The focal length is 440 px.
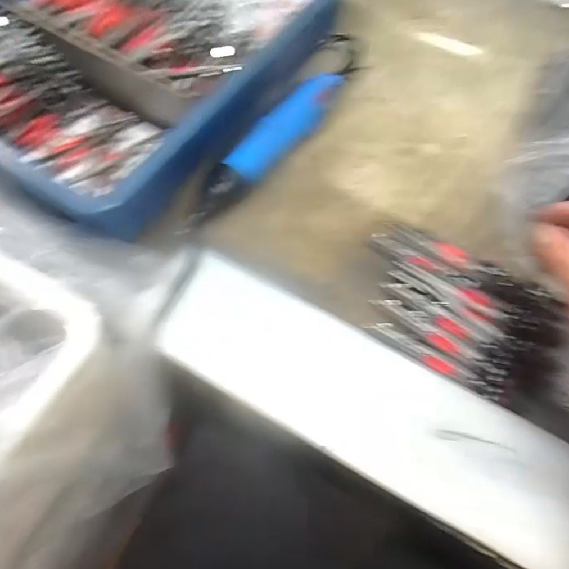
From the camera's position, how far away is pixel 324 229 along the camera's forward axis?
1.333ft

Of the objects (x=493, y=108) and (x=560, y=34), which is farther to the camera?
(x=560, y=34)

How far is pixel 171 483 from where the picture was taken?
1.318 ft

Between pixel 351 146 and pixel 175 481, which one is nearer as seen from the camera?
pixel 175 481

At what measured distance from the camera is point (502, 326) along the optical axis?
0.337 meters

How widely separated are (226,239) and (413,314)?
0.172m

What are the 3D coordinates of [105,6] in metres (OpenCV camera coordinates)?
(-0.171, -0.266, 0.418)

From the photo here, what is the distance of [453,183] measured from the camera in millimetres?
442

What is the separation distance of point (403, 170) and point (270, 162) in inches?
5.44

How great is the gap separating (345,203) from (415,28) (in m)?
0.298

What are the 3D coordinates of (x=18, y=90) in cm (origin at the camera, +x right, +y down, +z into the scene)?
(-24.9, -18.1, 41.0)

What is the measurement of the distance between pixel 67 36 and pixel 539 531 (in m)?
0.547

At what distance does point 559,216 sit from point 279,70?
0.294 metres

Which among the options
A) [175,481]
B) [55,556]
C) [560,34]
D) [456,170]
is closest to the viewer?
[55,556]

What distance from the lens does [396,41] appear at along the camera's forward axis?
1.769ft

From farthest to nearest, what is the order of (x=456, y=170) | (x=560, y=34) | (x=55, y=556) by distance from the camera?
(x=560, y=34) → (x=456, y=170) → (x=55, y=556)

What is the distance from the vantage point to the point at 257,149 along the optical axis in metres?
0.407

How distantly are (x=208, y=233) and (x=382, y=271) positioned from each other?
0.157 metres

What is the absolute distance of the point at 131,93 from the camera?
16.56 inches

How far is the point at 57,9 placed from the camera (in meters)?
0.419

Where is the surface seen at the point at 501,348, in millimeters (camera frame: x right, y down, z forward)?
(167, 49, 335)

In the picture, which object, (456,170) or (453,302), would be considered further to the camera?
(456,170)

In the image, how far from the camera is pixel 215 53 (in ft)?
1.395
